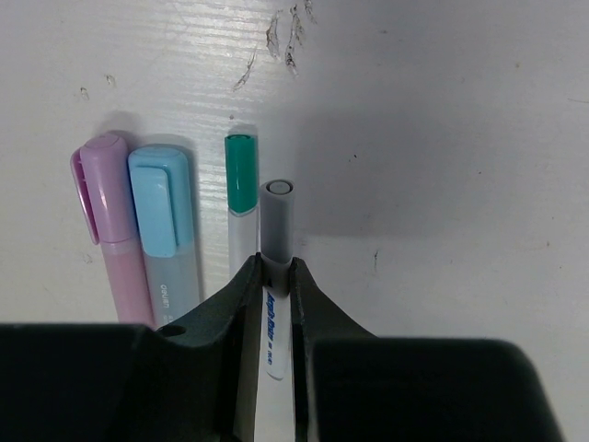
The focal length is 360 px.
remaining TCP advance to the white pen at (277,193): 8 millimetres.
